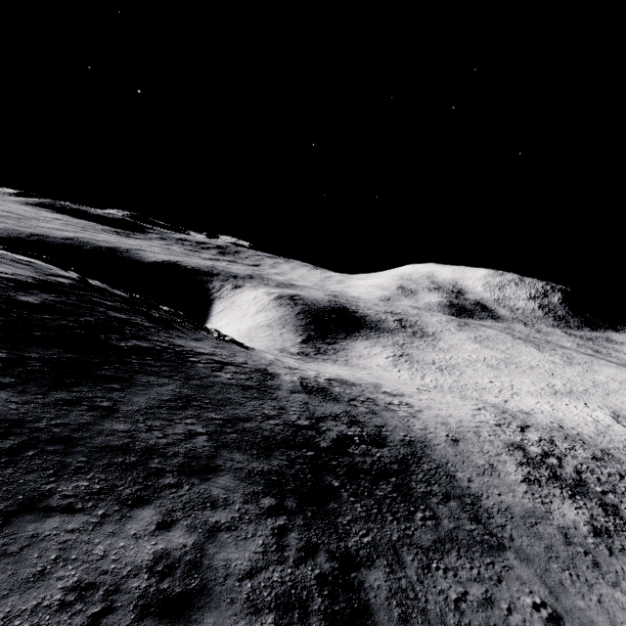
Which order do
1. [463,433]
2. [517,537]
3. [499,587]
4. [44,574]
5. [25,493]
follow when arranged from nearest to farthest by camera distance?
[44,574]
[25,493]
[499,587]
[517,537]
[463,433]

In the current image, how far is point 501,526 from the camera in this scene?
14.3 meters

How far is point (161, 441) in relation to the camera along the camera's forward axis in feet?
36.0

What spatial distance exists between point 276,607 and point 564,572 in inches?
501

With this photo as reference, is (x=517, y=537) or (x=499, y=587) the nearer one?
(x=499, y=587)

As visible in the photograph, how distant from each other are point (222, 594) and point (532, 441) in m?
28.3

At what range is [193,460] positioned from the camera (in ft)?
35.3

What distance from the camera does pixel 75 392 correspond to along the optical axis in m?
11.5

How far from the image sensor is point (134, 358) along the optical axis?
52.1ft

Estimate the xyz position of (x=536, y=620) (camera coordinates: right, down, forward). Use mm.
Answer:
(6934, 9544, 9711)

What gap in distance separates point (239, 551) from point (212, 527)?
0.96 m

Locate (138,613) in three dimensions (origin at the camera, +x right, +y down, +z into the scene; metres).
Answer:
(-3.34, 5.75, 5.99)

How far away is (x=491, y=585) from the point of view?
34.6 ft

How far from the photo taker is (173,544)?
763 cm

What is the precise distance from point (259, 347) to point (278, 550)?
45608 millimetres

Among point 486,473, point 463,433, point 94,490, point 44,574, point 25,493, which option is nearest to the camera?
point 44,574

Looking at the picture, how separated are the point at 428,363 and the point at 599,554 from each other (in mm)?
52586

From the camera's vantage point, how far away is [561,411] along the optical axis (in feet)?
138

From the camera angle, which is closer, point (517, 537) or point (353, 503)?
point (353, 503)

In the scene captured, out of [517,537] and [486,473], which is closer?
[517,537]

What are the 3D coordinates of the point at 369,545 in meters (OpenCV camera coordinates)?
(1.86, 7.67, 10.33)

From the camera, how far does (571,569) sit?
1284 centimetres

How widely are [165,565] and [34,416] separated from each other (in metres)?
6.37
